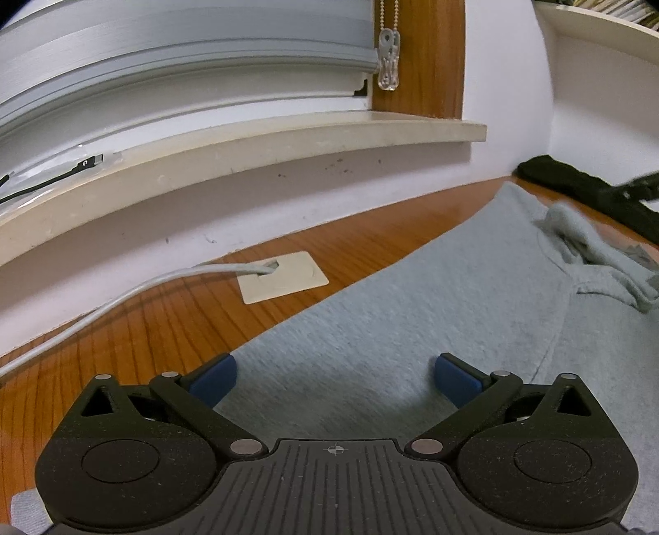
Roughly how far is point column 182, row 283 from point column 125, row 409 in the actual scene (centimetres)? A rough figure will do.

Roughly 19cm.

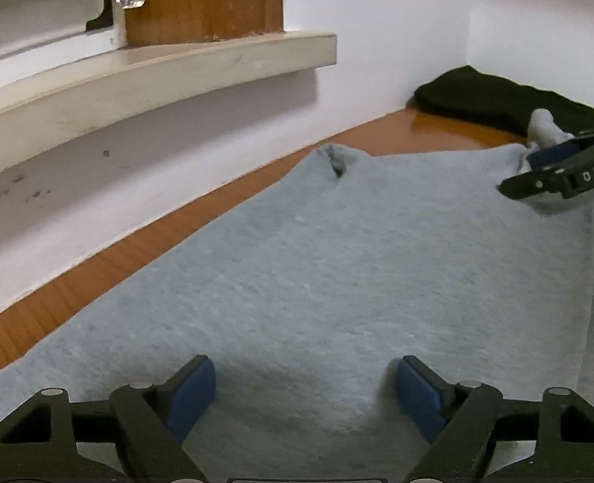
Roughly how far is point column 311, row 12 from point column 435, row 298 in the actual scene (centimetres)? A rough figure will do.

Roughly 28cm.

